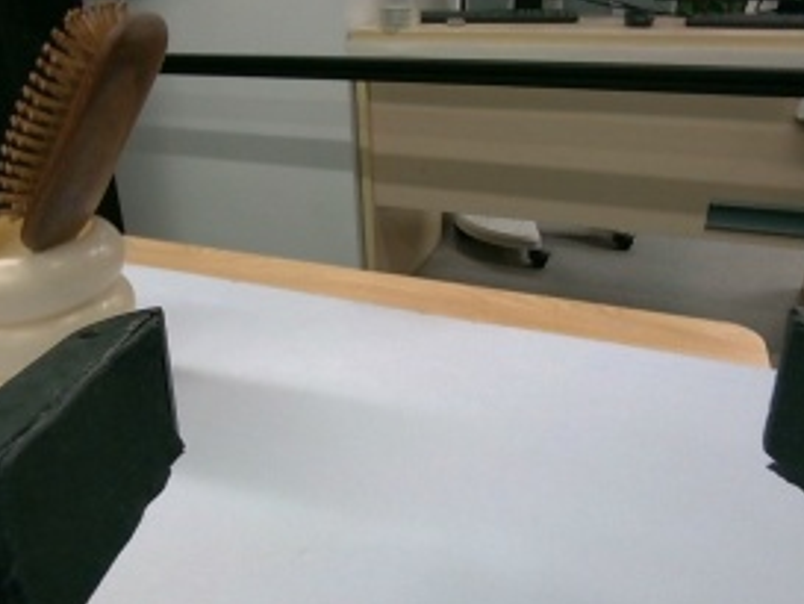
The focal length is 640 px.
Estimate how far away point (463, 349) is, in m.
0.42
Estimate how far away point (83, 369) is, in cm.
7.4
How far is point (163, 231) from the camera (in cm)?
183.9
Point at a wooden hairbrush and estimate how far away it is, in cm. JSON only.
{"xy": [98, 63], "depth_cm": 27.3}
